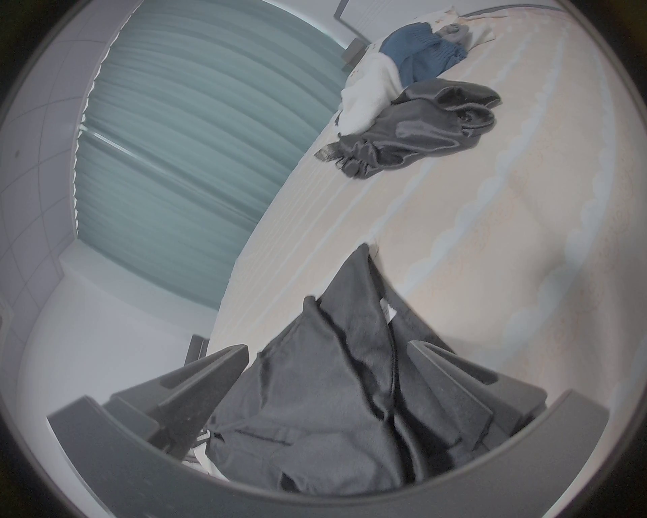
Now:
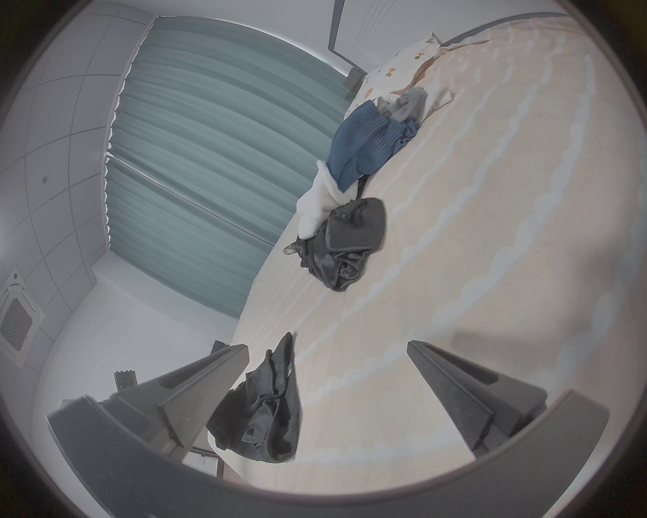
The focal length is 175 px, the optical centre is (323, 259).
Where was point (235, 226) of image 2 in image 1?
[215, 202]
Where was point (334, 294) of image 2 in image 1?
[451, 157]
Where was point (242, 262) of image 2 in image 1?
[222, 244]
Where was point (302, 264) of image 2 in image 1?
[349, 168]
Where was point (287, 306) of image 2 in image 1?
[317, 239]
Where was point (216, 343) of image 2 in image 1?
[194, 338]
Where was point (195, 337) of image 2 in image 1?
[171, 332]
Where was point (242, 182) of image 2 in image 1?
[226, 151]
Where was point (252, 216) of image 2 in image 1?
[236, 190]
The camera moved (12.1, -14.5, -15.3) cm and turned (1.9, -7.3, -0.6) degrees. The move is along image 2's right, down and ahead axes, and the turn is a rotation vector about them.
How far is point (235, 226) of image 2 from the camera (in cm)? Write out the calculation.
Match in image 1: (215, 202)
Lens distortion: too large to triangulate
Depth by eye ≈ 172.3 cm
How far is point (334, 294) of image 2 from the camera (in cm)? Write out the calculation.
Match in image 1: (451, 157)
Lens distortion: too large to triangulate
Depth by eye ≈ 27.4 cm
